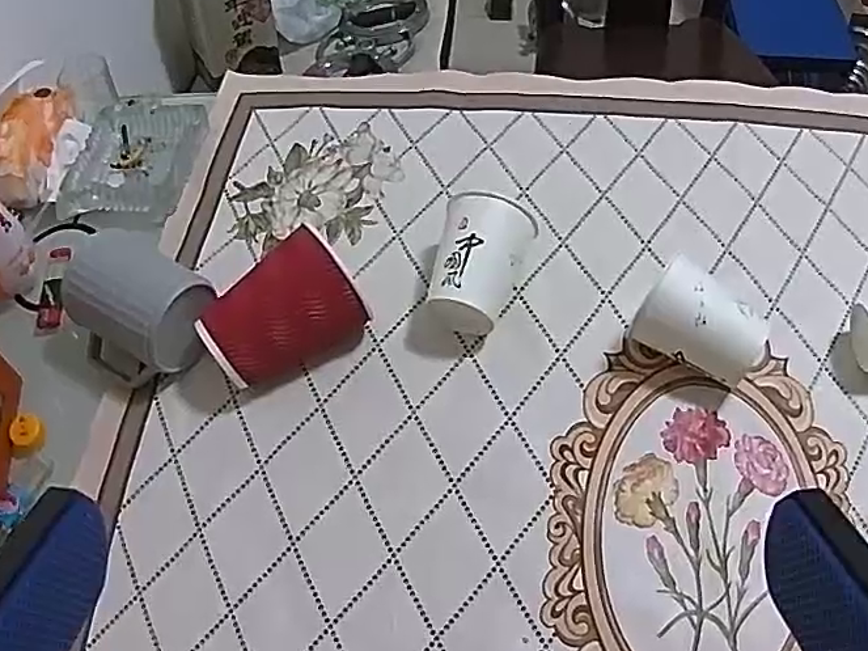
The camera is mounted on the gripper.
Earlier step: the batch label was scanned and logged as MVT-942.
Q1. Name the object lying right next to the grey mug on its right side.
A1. the red ridged cup

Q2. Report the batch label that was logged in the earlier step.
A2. MVT-942

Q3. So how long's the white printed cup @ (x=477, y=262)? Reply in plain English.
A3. Around 10.6 cm long.

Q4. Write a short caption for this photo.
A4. Cups on a patterned tablecloth

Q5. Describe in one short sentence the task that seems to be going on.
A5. A gripper appears to be getting ready to pick up or arrange items on a table.

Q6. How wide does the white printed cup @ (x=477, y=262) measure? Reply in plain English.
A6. My estimate is 6.0 cm.

